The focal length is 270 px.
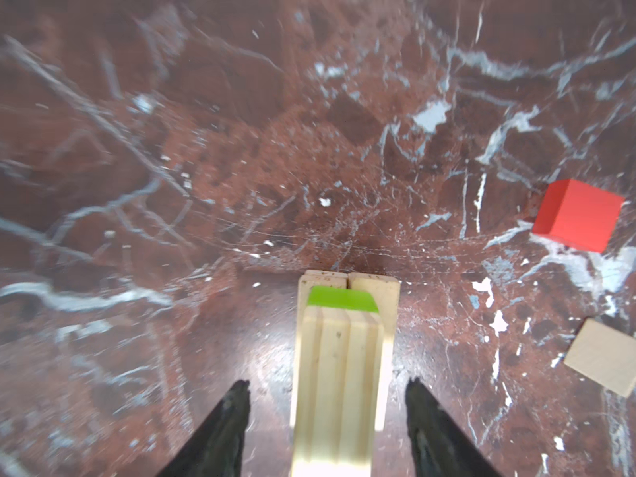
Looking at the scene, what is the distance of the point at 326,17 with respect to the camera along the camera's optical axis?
158 millimetres

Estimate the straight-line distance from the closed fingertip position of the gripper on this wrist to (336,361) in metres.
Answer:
0.012

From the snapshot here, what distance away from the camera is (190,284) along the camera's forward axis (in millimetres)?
173

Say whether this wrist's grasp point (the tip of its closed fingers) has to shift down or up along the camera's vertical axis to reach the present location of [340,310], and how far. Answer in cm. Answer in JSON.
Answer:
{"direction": "up", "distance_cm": 2.6}

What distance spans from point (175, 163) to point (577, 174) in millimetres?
241

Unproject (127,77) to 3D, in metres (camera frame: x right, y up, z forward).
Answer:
(-0.116, 0.093, 0.168)

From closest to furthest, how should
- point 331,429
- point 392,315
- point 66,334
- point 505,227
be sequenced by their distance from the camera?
point 331,429
point 392,315
point 505,227
point 66,334

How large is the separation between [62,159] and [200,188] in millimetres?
90

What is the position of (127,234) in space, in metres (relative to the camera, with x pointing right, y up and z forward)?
(-0.121, 0.003, 0.174)

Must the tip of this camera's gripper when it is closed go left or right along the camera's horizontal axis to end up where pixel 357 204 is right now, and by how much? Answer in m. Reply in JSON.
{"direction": "right", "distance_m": 0.022}

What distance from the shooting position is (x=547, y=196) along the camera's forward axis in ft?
0.502

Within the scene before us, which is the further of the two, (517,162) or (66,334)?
(66,334)

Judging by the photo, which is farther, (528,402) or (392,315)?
(528,402)

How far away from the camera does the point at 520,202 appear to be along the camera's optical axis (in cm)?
15.7

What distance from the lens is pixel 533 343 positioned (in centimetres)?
16.1

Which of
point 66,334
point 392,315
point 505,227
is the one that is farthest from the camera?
point 66,334

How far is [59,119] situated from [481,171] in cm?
26.1

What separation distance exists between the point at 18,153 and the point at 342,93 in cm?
20.7

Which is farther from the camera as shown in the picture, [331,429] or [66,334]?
[66,334]

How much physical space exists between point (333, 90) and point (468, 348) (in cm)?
16.9

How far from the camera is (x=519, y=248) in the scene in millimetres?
158

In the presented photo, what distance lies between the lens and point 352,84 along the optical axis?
15.9 centimetres

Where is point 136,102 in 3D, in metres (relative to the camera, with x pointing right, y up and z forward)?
(-0.111, 0.078, 0.169)

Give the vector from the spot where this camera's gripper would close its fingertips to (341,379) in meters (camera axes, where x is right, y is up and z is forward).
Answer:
(0.007, 0.004, 0.001)

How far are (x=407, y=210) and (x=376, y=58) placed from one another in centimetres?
8.5

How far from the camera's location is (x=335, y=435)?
0.314 feet

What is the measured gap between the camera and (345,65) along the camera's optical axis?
0.159 m
